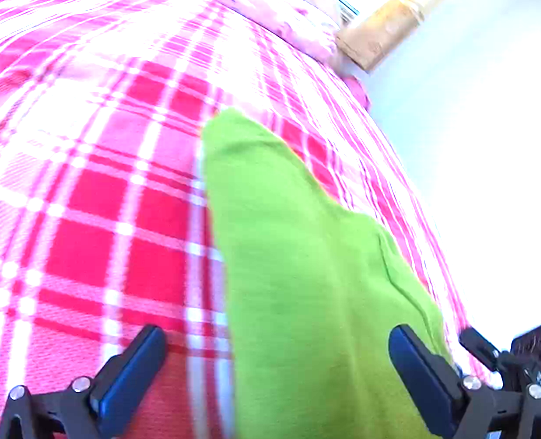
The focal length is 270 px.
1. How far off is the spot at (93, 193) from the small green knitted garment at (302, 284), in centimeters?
11.9 centimetres
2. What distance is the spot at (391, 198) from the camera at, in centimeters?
41.6 centimetres
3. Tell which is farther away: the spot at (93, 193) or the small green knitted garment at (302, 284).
the spot at (93, 193)
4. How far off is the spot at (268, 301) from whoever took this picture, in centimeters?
9.8 centimetres
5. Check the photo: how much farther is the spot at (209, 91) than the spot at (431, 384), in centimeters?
18.2 centimetres
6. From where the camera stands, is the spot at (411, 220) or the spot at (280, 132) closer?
the spot at (280, 132)
